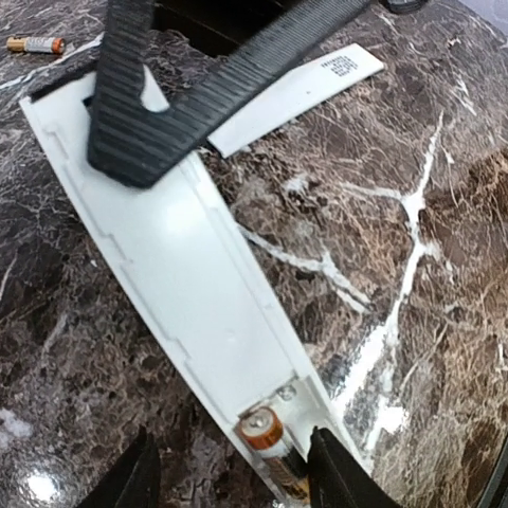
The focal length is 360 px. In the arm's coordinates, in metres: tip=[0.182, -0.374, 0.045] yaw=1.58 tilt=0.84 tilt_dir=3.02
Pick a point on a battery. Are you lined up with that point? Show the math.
Battery: at (261, 429)
Going straight down, the gripper lands at: (234, 447)
Gap right in the picture ≈ 0.005 m
Gap up in the picture ≈ 0.006 m
Picture right, in the arm's axes = (cos(yaw), sin(yaw)) = (cos(1.58), sin(1.58)) = (-0.009, 1.000)
Picture up, in the arm's axes = (-sin(yaw), cos(yaw)) = (-1.000, -0.009)
Move = gap right × picture right + gap up × picture up = 0.005 × (-0.009, 1.000) + 0.006 × (-1.000, -0.009) = (-0.006, 0.005) m
New position = tip + move = (0.182, -0.374) + (-0.006, 0.005) = (0.176, -0.369) m
Length of the move = √((-0.006)² + 0.005²) = 0.008 m
Lined up (within 0.02 m)? 0.008 < 0.02, so yes
